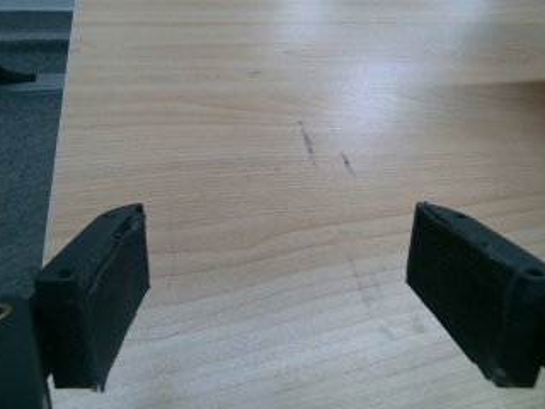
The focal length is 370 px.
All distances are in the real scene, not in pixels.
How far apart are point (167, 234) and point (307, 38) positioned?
219mm

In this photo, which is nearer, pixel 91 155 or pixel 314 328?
pixel 314 328

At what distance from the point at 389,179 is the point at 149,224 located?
5.63 inches

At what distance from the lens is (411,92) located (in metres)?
0.289

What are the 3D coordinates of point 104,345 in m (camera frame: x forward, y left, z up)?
(0.069, 0.033, -0.028)

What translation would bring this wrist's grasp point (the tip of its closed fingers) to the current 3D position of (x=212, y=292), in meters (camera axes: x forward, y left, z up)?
(0.056, 0.028, -0.033)

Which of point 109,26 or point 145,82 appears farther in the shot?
point 109,26

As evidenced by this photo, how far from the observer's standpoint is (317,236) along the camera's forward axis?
198mm

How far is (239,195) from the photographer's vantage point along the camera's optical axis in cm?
20.6

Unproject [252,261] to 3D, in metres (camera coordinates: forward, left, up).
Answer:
(0.183, 0.010, -0.028)

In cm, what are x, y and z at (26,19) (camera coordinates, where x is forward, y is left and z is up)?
(120.6, 85.4, 64.3)

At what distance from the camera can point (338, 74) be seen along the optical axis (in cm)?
29.1

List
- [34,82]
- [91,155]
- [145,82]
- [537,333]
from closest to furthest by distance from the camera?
[537,333]
[91,155]
[145,82]
[34,82]

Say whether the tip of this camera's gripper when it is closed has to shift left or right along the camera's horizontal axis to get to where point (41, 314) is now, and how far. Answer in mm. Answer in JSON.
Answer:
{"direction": "left", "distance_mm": 40}

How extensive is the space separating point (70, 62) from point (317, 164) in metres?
0.192

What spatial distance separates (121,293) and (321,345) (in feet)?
0.360

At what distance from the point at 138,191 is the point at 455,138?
21.2 centimetres

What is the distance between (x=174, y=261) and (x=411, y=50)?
27.6 centimetres

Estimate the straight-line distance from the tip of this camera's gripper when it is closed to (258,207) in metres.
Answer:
0.090

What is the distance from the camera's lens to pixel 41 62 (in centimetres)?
118.2

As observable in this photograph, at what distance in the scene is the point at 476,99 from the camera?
0.296 m

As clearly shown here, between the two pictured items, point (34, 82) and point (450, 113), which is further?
point (34, 82)

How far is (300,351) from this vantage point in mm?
161

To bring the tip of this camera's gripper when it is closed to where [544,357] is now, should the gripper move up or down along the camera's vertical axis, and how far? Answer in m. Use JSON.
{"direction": "down", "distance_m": 0.021}

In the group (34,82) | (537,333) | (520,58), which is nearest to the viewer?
(537,333)

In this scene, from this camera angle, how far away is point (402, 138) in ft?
0.838

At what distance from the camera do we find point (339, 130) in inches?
9.88
